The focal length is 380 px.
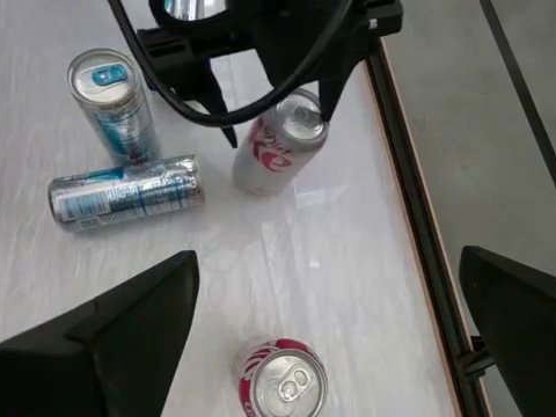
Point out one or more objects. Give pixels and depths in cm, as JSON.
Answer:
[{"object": "upright red can", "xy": [284, 380], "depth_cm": 26.0}]

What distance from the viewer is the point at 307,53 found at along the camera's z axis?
184 millimetres

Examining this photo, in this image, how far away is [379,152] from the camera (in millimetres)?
466

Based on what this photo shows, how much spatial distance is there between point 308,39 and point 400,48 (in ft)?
4.902

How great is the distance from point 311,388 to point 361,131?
31.8cm

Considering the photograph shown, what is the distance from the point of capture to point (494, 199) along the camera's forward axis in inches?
53.60

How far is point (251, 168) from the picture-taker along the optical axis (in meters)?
0.369

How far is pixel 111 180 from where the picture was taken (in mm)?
351

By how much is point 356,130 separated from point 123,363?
44.1cm

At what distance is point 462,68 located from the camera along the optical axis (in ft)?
4.995

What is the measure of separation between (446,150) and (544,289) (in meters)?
1.452

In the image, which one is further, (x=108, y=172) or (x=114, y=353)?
(x=108, y=172)

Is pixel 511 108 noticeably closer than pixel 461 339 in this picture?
No

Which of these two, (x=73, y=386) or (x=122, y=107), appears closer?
(x=73, y=386)

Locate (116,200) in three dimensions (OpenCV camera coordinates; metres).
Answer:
(-0.148, -0.007, 0.350)

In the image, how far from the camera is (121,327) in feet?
0.216

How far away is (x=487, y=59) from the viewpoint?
1563 mm

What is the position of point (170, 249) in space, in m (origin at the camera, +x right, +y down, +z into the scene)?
(-0.110, 0.042, 0.392)
